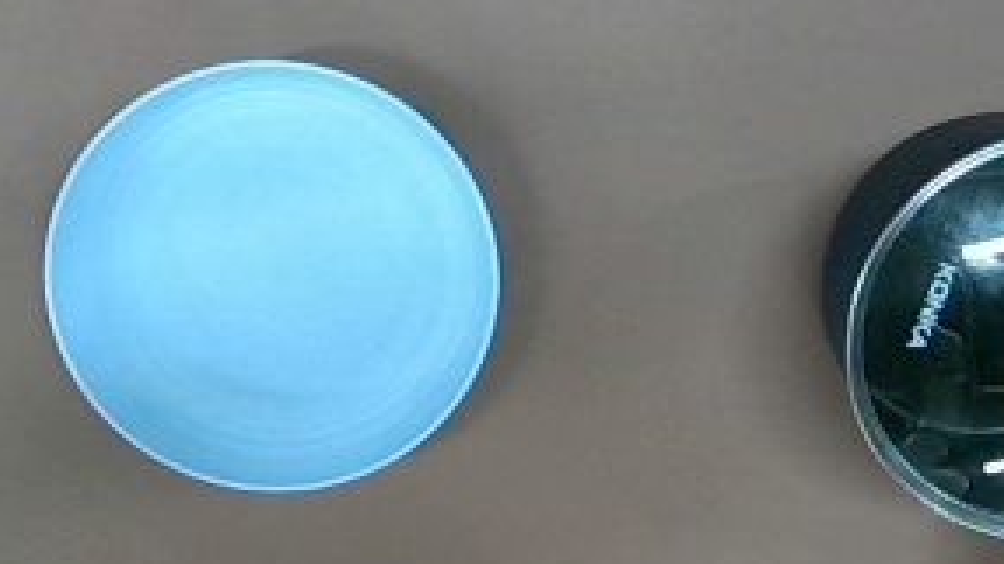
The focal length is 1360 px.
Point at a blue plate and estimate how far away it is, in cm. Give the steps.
Pixel: (267, 239)
Opposite edges: (47, 274), (498, 274)
Span in the image = 498 − 47 = 451 px
True span ≈ 19.7 cm
Distance = focal length × true span ÷ span in the image = 1360 × 19.7 ÷ 451 = 59.4 cm
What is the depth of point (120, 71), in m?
0.60
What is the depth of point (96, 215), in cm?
59.6
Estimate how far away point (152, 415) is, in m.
0.61
